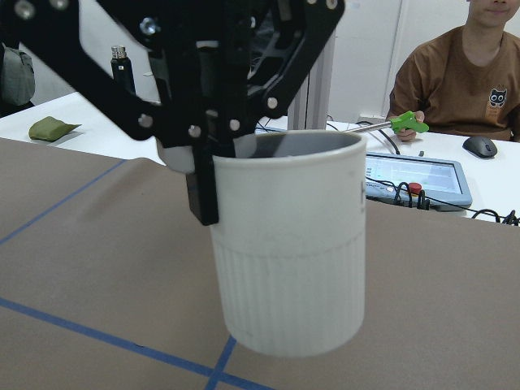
the cup width estimate: 7.6 cm
the cup end-to-end length: 12.0 cm
